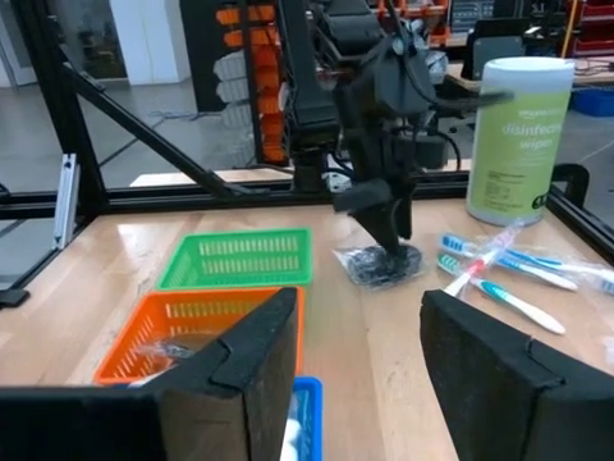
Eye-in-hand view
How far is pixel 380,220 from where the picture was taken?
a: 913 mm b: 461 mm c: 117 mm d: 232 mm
b

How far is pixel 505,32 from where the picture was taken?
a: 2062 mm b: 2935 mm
a

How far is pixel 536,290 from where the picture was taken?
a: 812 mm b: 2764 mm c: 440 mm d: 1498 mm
c

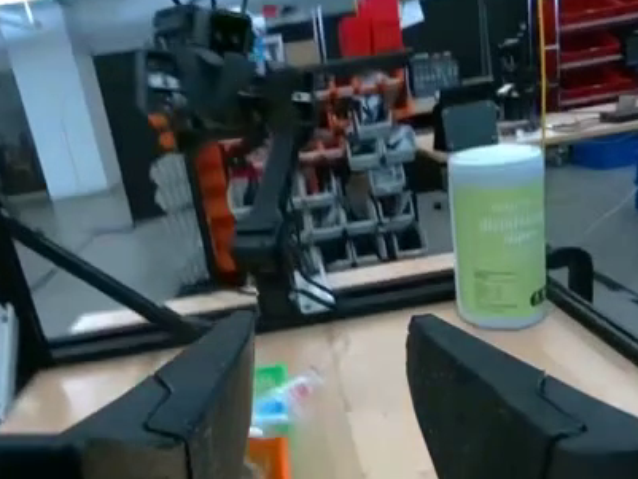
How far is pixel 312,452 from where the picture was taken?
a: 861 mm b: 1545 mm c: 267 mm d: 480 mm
d

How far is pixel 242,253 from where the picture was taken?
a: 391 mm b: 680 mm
b

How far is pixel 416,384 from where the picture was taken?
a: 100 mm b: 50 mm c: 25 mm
a

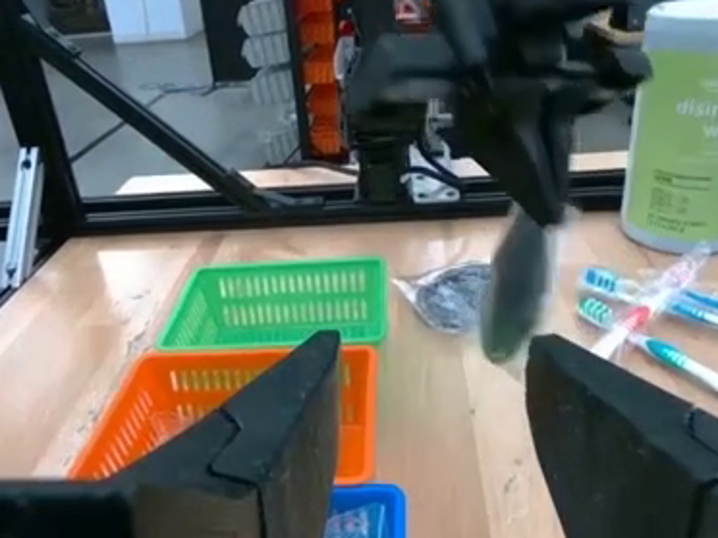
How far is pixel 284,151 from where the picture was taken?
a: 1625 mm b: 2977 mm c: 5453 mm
b

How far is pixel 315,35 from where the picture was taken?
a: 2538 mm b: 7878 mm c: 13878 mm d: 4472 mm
a

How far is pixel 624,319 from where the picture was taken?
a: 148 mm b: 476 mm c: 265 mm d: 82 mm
b

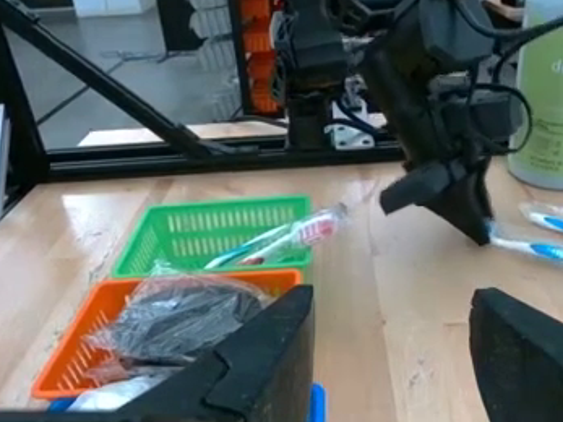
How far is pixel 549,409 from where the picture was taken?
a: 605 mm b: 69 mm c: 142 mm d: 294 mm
b

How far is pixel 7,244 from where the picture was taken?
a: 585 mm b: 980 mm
a

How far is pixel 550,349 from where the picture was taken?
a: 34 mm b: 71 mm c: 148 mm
b

